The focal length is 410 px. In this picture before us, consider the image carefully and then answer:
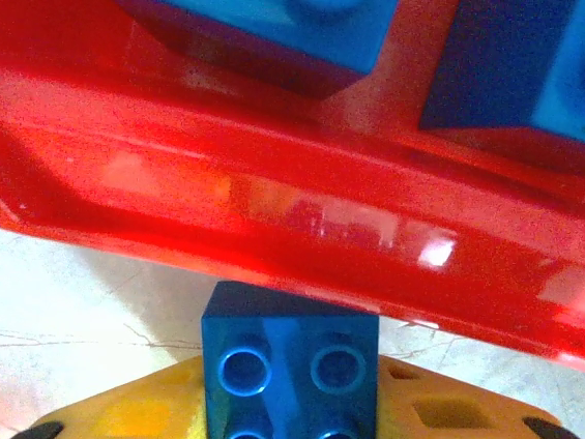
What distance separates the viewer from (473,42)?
0.209 feet

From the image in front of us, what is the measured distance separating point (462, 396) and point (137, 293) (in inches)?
2.68

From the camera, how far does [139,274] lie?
0.290ft

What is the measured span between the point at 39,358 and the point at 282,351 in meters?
0.06

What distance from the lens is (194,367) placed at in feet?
0.27

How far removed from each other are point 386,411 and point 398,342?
0.03 metres

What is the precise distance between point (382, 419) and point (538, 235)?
0.04 meters

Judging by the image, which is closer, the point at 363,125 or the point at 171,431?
the point at 171,431

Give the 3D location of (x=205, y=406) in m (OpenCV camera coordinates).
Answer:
(-0.015, 0.032, 0.069)

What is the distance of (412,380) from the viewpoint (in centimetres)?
7.5

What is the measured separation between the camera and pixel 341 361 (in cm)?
7.0

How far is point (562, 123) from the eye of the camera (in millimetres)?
44

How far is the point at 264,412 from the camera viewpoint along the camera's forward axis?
2.76 inches

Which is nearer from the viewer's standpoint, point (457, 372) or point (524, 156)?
point (524, 156)

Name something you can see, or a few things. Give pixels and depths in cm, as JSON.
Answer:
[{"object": "red containers", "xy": [268, 208], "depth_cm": 4.5}, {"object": "blue lego", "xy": [289, 389], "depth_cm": 7.0}]

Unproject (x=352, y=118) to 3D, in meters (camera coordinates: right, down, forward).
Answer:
(0.012, -0.020, 0.081)

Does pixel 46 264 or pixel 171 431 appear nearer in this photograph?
pixel 171 431

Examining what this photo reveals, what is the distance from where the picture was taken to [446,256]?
0.155ft
